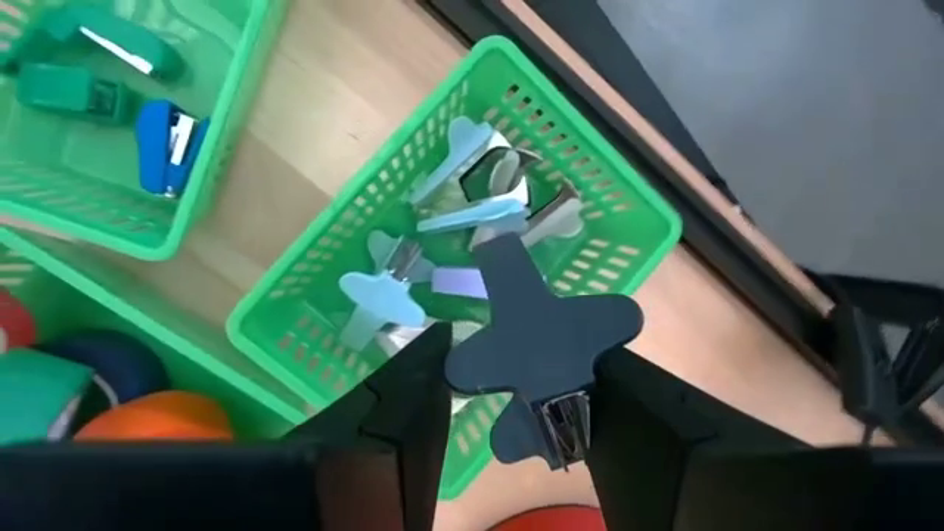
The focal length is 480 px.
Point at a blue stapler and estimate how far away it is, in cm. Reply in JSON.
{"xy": [168, 130], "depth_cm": 19.8}
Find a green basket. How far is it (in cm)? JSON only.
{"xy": [70, 189], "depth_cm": 19.0}
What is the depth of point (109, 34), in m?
0.20
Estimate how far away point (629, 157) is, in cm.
23.9
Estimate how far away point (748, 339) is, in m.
0.28
